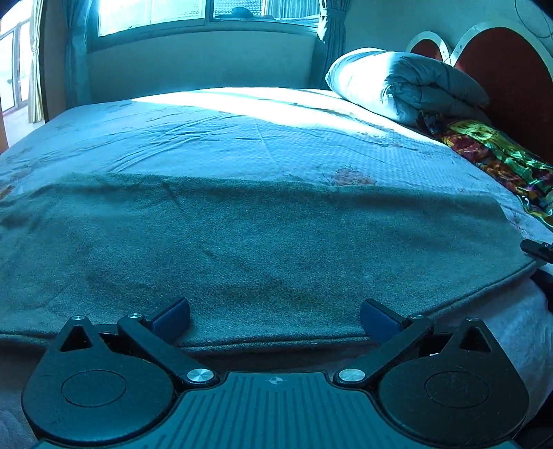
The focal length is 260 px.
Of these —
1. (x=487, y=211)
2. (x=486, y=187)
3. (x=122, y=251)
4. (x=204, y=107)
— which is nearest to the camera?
(x=122, y=251)

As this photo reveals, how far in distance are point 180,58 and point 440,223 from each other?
5.610 feet

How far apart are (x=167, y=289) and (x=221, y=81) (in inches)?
65.74

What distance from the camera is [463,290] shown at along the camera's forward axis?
170 millimetres

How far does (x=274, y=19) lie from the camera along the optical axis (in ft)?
4.77

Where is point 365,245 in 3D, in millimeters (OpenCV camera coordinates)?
(74, 5, 206)

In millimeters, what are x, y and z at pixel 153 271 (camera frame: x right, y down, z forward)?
(-84, 22, 162)

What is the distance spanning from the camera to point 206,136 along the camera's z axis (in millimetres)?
413

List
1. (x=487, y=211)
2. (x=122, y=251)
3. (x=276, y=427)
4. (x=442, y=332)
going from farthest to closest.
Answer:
(x=487, y=211)
(x=122, y=251)
(x=442, y=332)
(x=276, y=427)

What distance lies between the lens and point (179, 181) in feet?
0.81

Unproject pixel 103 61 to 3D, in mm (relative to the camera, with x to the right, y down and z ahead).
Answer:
(-1124, -1160, 1093)

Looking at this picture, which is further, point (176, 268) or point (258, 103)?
point (258, 103)

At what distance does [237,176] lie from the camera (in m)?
0.29

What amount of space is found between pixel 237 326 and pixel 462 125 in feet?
2.67

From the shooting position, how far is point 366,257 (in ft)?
0.64

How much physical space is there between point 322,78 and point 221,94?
0.95 m

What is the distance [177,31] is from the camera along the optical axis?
45.57 inches

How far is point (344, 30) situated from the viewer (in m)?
1.27

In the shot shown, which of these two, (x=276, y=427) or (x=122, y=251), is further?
(x=122, y=251)

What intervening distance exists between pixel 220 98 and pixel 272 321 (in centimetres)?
82.7

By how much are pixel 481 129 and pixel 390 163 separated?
494 mm

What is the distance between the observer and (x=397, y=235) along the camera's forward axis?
221 mm

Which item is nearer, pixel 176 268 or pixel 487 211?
pixel 176 268
